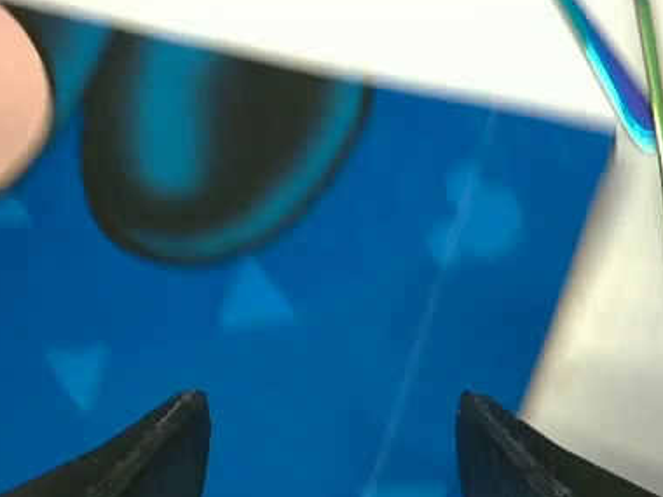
* **depth at point (192, 346):** 29.3 cm
* **point (253, 100) depth estimate:** 30.8 cm
* **shallower of point (356, 201) and point (102, 54):** point (356, 201)
* **straight-line distance point (386, 187) to point (192, 346):** 10.6 cm
* **depth reading for point (644, 119):** 25.3 cm
* **depth reading for point (386, 187):** 27.9 cm
* **point (533, 115) range from camera:** 26.5 cm
